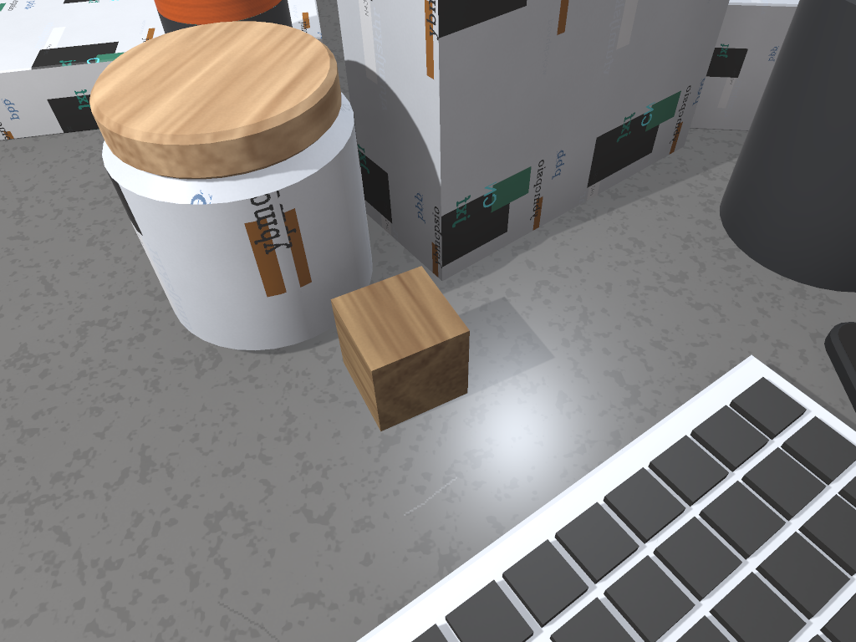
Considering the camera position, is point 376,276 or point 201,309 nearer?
point 201,309

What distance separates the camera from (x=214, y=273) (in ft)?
0.688

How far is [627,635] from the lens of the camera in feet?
0.523

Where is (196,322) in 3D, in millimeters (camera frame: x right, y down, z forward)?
(-85, 0, 235)

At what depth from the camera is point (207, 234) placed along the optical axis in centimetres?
19.7

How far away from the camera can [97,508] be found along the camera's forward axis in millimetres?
205

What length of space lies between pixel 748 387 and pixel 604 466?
0.060m

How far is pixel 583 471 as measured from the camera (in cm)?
20.9

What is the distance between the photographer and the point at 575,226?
29.1 cm

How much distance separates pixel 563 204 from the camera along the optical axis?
11.44 inches

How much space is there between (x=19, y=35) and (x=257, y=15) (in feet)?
0.570

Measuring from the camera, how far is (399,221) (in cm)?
27.5

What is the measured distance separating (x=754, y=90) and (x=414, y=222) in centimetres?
19.5

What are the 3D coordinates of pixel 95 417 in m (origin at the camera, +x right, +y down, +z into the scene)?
(-0.119, 0.035, 0.228)

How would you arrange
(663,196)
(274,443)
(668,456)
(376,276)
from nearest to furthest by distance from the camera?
(668,456)
(274,443)
(376,276)
(663,196)

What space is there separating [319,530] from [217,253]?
9.3cm

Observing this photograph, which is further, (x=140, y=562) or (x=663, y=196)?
(x=663, y=196)
